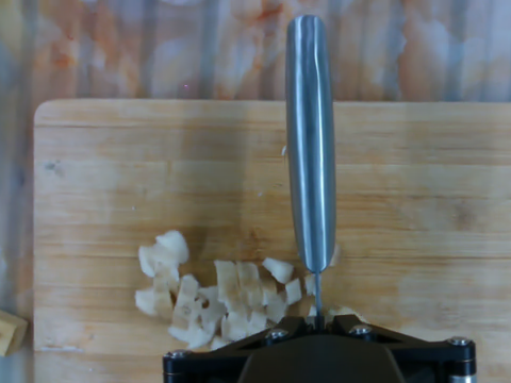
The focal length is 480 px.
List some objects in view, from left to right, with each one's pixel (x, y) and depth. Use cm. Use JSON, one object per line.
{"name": "chopped white vegetable piece", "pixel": [144, 298], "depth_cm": 29.1}
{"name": "chopped white vegetable piece", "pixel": [163, 304], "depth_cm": 28.4}
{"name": "chopped white vegetable piece", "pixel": [168, 276], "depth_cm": 28.1}
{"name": "chopped white vegetable piece", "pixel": [174, 240], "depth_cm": 28.9}
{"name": "chopped white vegetable piece", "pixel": [181, 334], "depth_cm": 28.8}
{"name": "chopped white vegetable piece", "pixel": [185, 304], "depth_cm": 28.1}
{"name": "chopped white vegetable piece", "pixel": [228, 284], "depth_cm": 28.5}
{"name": "chopped white vegetable piece", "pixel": [234, 327], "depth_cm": 28.3}
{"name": "chopped white vegetable piece", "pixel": [258, 321], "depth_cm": 28.5}
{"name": "chopped white vegetable piece", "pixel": [268, 286], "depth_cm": 28.9}
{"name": "chopped white vegetable piece", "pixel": [276, 309], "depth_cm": 28.9}
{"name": "chopped white vegetable piece", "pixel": [282, 271], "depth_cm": 29.1}
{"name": "chopped white vegetable piece", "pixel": [293, 289], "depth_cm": 29.0}

